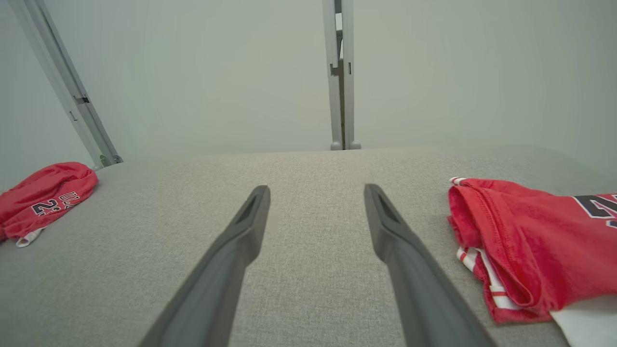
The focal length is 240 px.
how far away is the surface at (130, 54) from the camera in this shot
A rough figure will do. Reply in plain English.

I'd estimate 83 cm.

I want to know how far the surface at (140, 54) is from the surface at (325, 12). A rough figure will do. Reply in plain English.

Around 66 cm, point to point.

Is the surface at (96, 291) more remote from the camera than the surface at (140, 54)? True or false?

false

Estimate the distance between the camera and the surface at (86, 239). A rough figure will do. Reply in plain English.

Approximately 32 cm.

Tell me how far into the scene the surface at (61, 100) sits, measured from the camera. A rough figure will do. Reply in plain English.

Depth: 80 cm.

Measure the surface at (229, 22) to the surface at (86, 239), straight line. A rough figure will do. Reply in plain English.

Just about 71 cm.

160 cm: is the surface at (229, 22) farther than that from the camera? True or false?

false

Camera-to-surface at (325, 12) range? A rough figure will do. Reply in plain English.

70 cm, roughly.

